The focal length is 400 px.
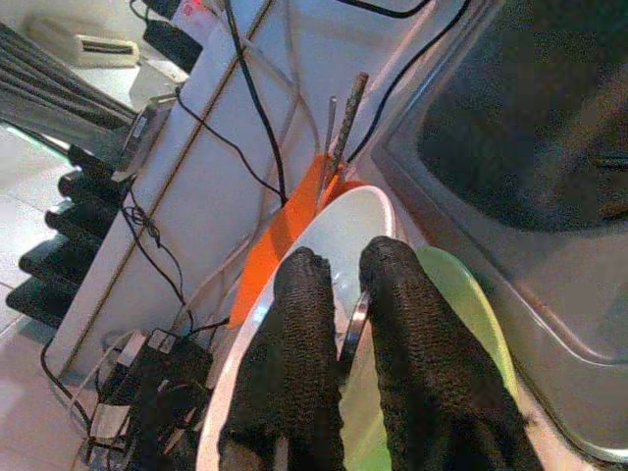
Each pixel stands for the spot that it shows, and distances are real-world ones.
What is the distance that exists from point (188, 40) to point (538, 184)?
47.0 centimetres

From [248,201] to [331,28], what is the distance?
0.246 m

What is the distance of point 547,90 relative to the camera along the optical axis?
0.419m

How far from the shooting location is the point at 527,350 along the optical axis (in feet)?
0.513

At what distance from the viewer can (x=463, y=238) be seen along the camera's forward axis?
239mm

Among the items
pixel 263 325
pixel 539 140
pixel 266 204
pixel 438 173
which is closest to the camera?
pixel 263 325

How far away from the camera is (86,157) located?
0.567m

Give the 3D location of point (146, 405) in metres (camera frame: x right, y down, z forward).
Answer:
(-0.242, 0.236, 0.563)

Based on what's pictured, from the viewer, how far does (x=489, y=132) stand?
1.387 ft

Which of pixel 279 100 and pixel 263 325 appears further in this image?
pixel 279 100

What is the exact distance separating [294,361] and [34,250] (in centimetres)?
74.1

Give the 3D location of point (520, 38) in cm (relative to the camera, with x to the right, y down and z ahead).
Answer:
(21.2, -20.9, 40.3)

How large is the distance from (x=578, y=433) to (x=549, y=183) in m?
0.356

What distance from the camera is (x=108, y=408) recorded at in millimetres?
555

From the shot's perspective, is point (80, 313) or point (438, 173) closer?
point (438, 173)

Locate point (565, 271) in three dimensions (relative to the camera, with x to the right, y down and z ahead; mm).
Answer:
(103, 13, 162)

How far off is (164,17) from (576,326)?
57.1 cm

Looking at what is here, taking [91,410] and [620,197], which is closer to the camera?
[620,197]

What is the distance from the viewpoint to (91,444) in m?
0.543

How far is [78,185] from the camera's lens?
1.943 ft

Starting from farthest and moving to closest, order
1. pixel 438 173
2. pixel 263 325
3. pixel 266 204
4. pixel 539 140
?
pixel 266 204
pixel 539 140
pixel 438 173
pixel 263 325

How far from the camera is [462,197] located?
0.269m
